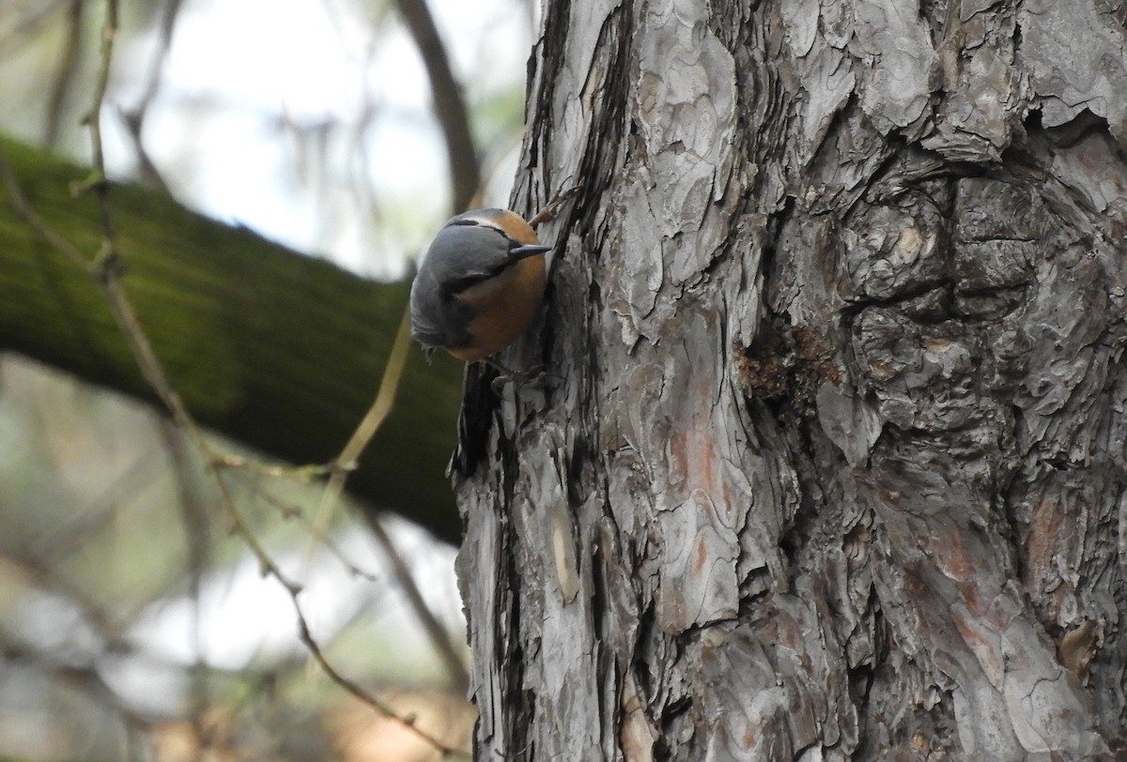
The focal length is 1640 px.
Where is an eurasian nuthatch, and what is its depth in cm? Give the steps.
Location: (478, 283)
Edge pixels: (440, 347), (518, 215)
Span in the image = √((518 − 440)² + (347 − 215)²) = 153 px
Real span ≈ 6.0 cm
Distance = focal length × real span ÷ span in the image = 1640 × 6.0 ÷ 153 = 64.3 cm
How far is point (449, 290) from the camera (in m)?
0.678
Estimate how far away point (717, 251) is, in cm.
53.6
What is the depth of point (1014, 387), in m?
0.500
